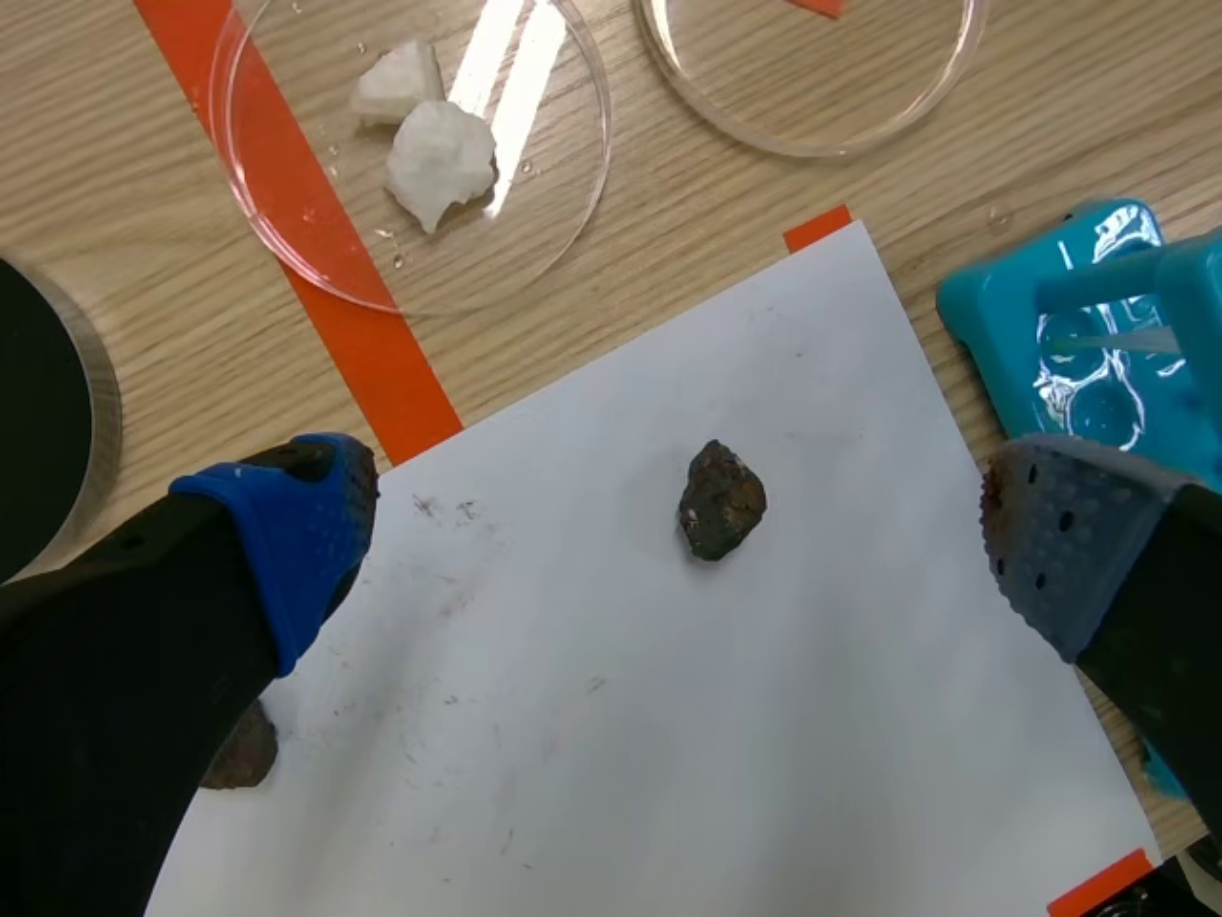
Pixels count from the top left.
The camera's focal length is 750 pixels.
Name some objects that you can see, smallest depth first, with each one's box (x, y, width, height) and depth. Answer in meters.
1. black round object: [0, 260, 120, 323]; 0.170 m
2. white rock: [386, 101, 109, 134]; 0.171 m
3. white rock: [349, 38, 96, 86]; 0.172 m
4. dark brown rock: [200, 701, 79, 88]; 0.174 m
5. dark brown rock: [678, 439, 90, 123]; 0.179 m
6. clear petri dish: [208, 0, 403, 317]; 0.181 m
7. orange tape strip: [134, 0, 328, 464]; 0.186 m
8. clear petri dish: [636, 0, 351, 159]; 0.194 m
9. white paper sheet: [151, 225, 1006, 692]; 0.195 m
10. orange tape strip: [785, 204, 68, 50]; 0.198 m

